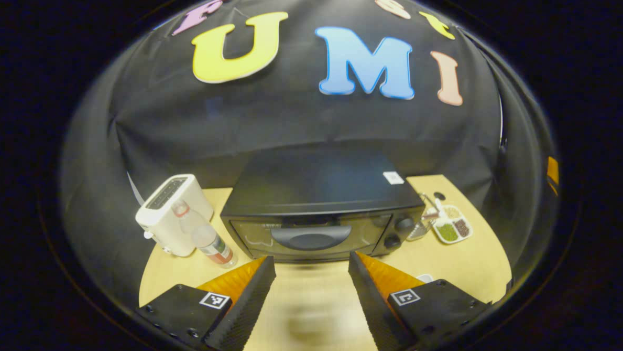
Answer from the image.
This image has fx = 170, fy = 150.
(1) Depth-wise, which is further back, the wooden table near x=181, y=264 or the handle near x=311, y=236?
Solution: the wooden table
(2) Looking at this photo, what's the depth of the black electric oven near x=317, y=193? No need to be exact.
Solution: 0.23 m
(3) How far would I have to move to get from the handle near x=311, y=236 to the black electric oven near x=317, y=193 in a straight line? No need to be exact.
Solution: 0.07 m
